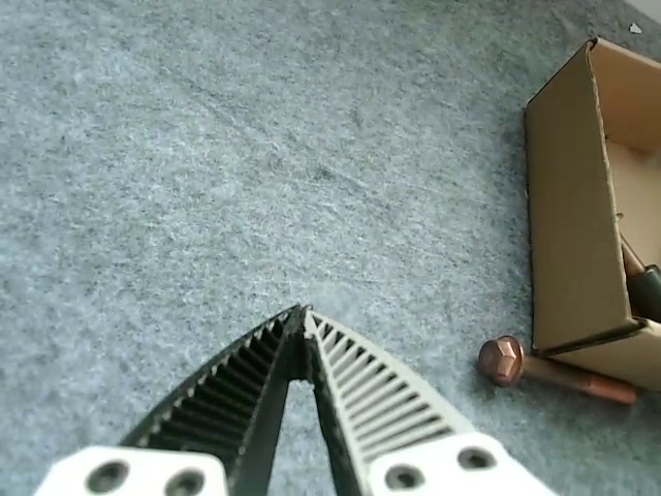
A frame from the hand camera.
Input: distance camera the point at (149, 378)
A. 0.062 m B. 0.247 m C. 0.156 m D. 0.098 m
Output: C
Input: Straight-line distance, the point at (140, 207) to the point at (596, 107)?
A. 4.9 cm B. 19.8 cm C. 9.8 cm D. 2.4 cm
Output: B
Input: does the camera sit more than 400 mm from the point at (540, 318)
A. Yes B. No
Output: B
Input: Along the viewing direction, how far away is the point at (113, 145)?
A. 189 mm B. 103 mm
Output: A
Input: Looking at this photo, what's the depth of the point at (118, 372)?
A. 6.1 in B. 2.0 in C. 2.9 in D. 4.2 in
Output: A
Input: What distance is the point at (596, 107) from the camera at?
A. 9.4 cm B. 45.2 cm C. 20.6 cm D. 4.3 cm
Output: C
